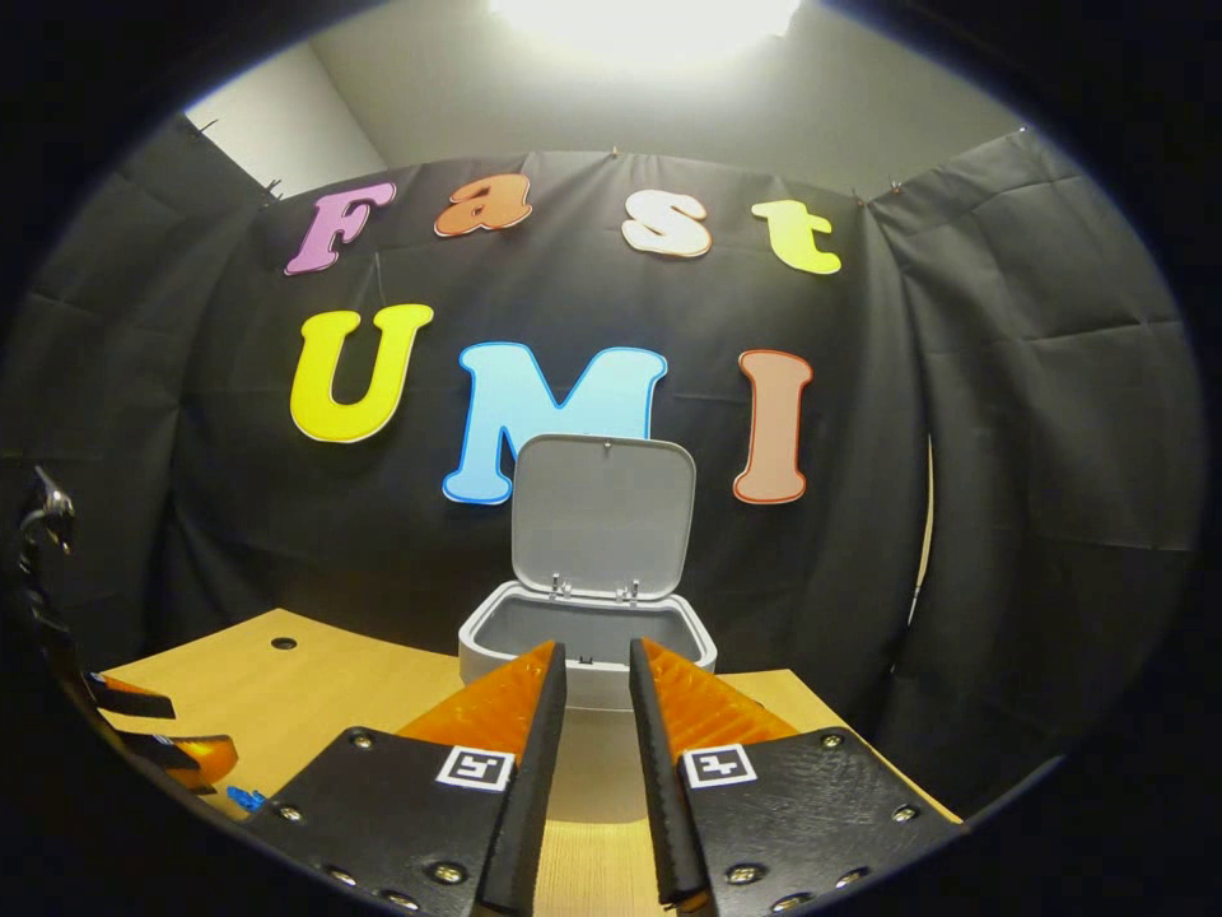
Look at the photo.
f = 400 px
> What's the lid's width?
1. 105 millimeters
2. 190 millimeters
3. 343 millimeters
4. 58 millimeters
2
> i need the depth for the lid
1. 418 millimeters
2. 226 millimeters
1
